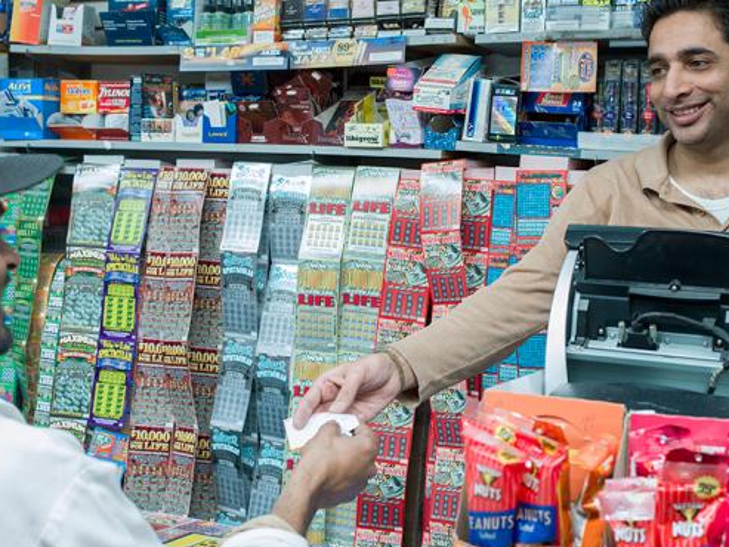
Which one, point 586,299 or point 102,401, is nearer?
point 586,299

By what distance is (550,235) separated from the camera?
2.58 metres

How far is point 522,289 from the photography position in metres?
2.53

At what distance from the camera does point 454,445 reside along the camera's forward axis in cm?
401

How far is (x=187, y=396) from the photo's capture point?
4.62 metres

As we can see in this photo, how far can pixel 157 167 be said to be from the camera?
4786 mm

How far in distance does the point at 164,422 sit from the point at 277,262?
900 mm

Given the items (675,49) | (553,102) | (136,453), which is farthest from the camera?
(136,453)

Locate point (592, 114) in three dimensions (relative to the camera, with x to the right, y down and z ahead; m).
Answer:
(0.87, -0.60, 3.97)

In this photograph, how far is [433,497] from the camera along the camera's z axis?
13.1 ft

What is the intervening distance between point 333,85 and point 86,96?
49.9 inches

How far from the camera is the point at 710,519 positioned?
123 cm

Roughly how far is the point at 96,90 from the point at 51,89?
0.83ft

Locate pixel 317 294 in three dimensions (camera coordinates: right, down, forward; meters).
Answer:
(-0.19, 0.09, 4.27)

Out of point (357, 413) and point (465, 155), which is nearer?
point (357, 413)

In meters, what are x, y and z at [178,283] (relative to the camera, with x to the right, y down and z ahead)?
(-0.82, 0.04, 4.58)

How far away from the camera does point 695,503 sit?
124 centimetres

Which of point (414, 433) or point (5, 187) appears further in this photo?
point (414, 433)

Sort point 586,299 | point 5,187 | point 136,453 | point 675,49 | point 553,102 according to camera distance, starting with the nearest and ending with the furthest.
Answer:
point 5,187 → point 586,299 → point 675,49 → point 553,102 → point 136,453

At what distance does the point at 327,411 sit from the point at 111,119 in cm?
321

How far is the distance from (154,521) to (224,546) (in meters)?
0.89

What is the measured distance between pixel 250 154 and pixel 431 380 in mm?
2978

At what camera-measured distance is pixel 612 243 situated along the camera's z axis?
2.02 m
